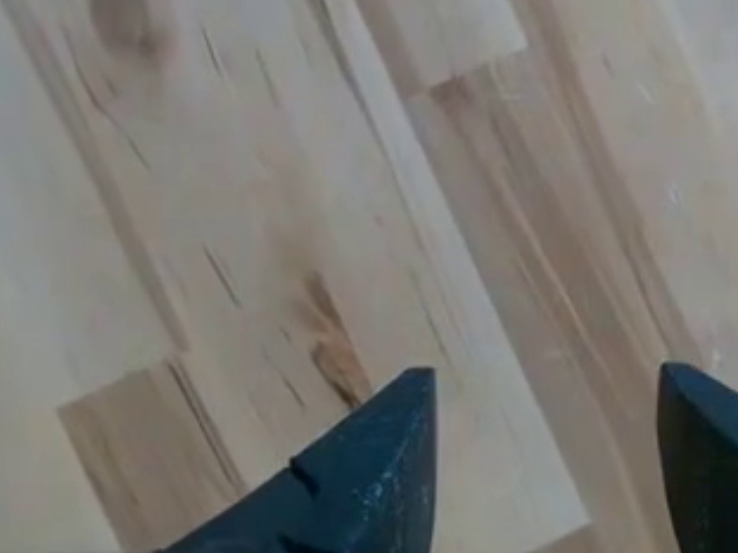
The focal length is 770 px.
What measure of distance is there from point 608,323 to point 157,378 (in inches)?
5.48

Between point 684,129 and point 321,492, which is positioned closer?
point 321,492

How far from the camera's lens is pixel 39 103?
0.245 metres

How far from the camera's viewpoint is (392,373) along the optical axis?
0.783ft

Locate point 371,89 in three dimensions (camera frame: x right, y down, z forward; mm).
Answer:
(1, -58, 239)

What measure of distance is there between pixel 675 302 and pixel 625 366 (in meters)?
0.026

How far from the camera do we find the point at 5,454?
0.246m

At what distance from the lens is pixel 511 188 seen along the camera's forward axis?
236mm

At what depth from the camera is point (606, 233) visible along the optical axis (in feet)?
0.768

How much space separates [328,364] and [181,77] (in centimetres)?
9.8

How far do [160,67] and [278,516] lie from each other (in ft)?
0.666

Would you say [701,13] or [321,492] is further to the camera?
[701,13]

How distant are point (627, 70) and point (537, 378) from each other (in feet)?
0.333

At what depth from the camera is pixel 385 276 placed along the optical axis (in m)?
0.239

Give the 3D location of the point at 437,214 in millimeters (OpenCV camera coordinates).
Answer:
(22, -19, 238)

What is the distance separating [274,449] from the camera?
0.241 m

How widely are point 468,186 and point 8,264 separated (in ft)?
0.459

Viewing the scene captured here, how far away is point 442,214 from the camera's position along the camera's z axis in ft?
0.779

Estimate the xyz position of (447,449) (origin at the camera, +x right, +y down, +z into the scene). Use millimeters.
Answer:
(25, 54, 238)

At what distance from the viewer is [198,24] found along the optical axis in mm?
242
